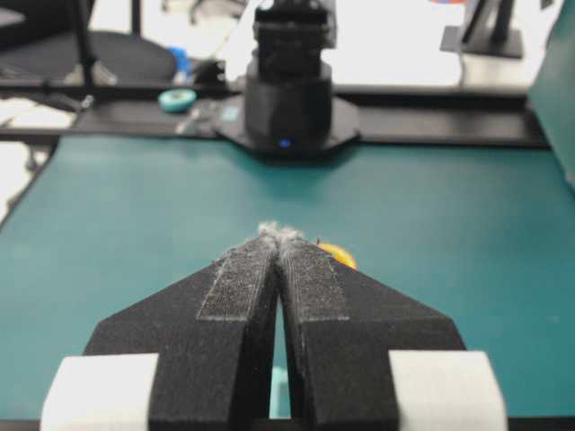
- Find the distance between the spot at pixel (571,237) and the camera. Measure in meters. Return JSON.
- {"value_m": 0.556}
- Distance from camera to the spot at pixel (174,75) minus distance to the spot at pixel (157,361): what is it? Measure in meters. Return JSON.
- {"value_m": 1.128}
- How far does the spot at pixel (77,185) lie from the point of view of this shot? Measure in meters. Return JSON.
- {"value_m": 0.615}
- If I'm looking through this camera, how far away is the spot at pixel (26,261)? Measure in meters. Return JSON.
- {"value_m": 0.500}
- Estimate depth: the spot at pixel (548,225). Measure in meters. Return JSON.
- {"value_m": 0.572}
